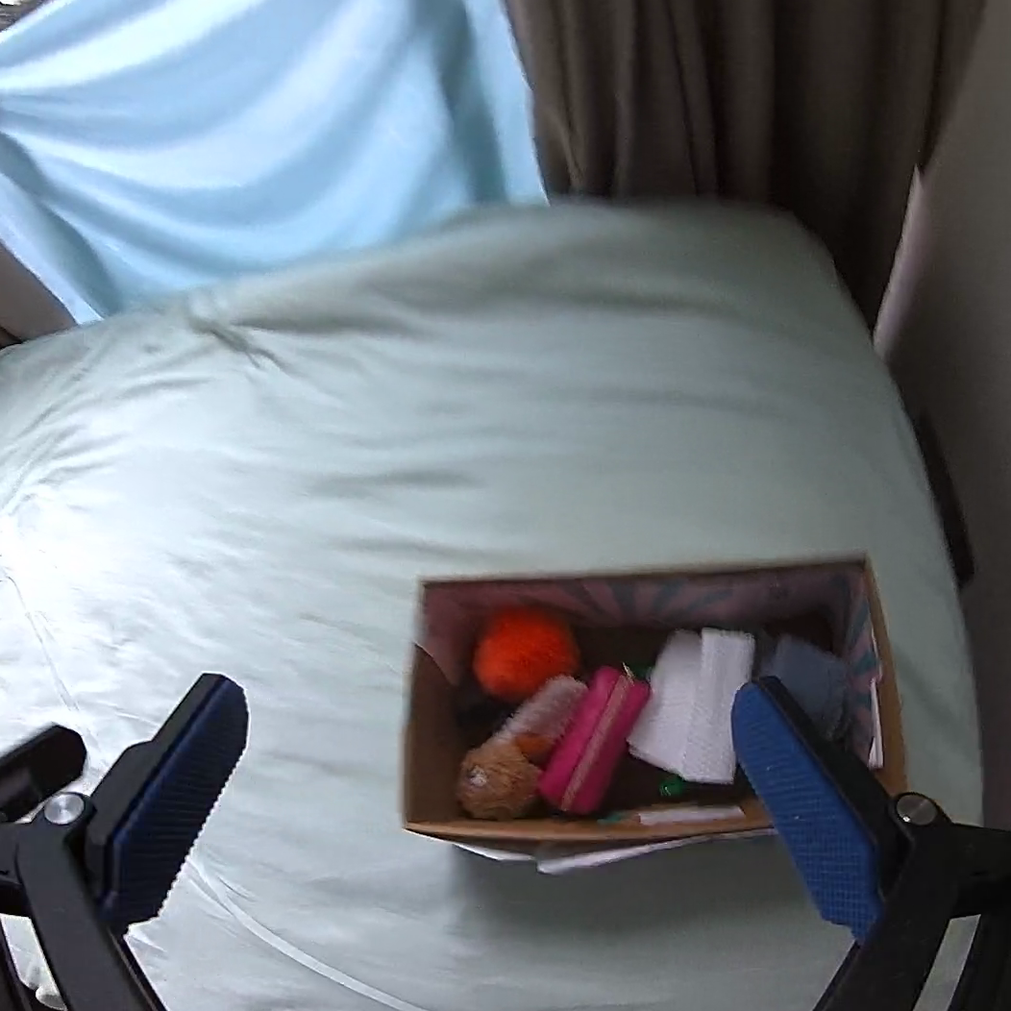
Need depth of the cardboard box at pixel (826, 604) from the camera. Measure in cm.
Answer: 38.2 cm
How far does the camera sit from the orange pompom at pixel (528, 647) (cm)?
Answer: 38.6 cm
Does the orange pompom at pixel (528, 647) fit in 20 cm of space side to side? (yes/no)
Answer: yes
Give me the depth of the light blue cloth at pixel (287, 78). Measure in cm.
Answer: 71.2 cm
